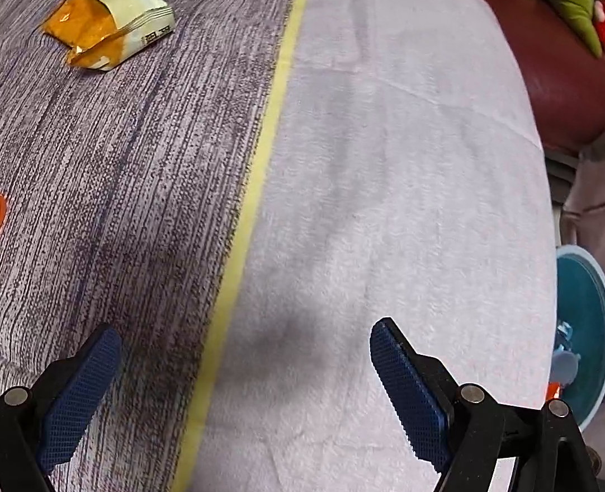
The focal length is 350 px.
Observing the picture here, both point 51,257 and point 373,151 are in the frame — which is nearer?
point 51,257

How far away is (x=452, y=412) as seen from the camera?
7.3cm

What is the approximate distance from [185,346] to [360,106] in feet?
0.650

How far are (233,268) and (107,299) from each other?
77 mm

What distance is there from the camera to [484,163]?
0.799ft

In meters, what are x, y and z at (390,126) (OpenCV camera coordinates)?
(0.066, -0.085, 0.234)

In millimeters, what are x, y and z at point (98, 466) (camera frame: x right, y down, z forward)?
(-113, 134, 145)

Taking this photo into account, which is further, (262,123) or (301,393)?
(262,123)

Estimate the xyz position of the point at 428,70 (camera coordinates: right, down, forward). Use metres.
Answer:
(0.116, -0.149, 0.259)

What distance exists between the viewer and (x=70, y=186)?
185mm

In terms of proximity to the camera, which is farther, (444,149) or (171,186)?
(444,149)

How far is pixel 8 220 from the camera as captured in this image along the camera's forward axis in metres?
0.170

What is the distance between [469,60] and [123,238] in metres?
0.340

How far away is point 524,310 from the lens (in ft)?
0.722

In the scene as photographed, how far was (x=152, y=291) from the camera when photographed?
180 mm

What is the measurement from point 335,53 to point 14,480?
0.301m

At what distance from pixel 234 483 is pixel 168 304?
0.113 meters

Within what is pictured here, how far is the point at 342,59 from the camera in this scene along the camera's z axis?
24.5 cm

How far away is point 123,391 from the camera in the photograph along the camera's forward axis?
0.161 m

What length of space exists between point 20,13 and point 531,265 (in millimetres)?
555

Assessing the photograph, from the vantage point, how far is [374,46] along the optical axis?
0.255 metres
